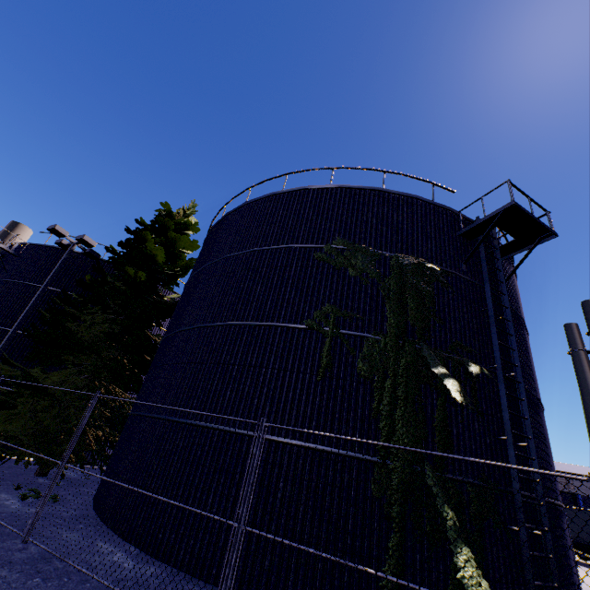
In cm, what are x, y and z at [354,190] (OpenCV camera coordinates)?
(232, -408, 1150)

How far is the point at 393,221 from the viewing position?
10711 millimetres

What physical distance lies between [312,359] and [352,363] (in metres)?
1.12

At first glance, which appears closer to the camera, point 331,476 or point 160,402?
point 331,476

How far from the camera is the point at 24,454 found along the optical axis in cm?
1134

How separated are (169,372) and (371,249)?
8.17 m

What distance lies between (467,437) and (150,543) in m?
8.31

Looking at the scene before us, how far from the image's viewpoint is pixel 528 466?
830 centimetres

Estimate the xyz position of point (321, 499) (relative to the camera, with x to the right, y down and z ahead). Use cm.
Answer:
(59, 461, 666)

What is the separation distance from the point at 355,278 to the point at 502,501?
6.85 m

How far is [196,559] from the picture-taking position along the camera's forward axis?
654 cm

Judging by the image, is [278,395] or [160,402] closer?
[278,395]

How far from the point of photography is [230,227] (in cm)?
1329

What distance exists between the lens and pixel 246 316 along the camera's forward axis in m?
9.64

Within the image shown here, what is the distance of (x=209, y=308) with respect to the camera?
10.8 m

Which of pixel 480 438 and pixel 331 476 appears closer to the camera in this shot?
pixel 331 476

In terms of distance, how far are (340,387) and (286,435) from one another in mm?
1838

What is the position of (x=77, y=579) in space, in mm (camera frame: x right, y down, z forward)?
(-3930, 5148, 5340)

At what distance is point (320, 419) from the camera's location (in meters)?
7.48

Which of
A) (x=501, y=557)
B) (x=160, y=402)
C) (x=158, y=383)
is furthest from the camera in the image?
(x=158, y=383)

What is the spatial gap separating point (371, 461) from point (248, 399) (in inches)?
136

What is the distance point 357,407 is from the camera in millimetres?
7566

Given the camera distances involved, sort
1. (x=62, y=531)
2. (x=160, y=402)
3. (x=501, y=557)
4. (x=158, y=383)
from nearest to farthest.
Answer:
1. (x=501, y=557)
2. (x=62, y=531)
3. (x=160, y=402)
4. (x=158, y=383)
